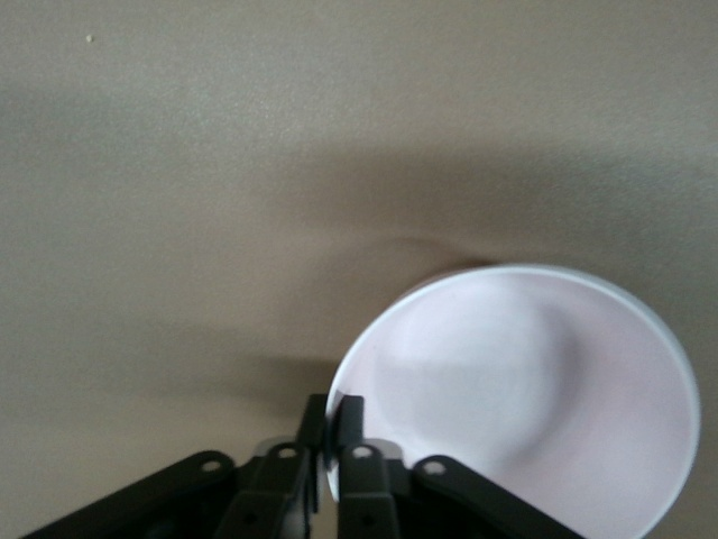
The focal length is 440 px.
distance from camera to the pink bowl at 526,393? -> I'd say 16.7 cm.
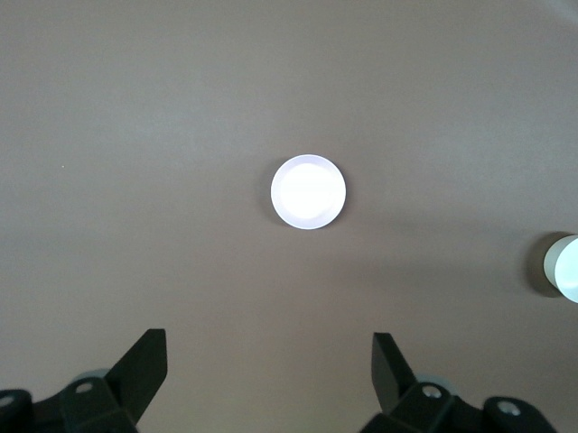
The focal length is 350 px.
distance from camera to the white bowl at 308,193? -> I'd say 59.9 cm.
